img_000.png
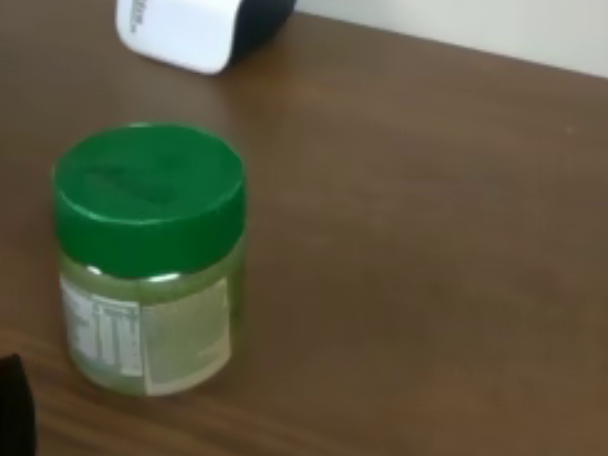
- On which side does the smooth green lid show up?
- Left.
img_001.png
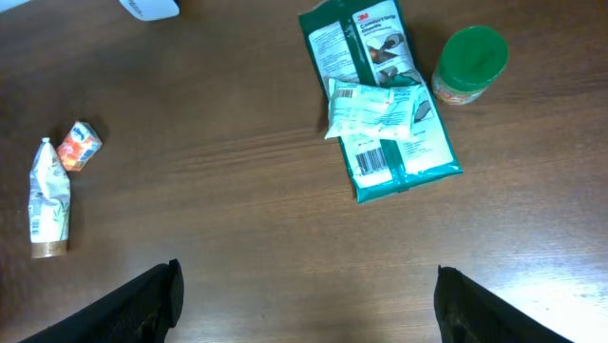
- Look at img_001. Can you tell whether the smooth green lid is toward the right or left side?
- Right.
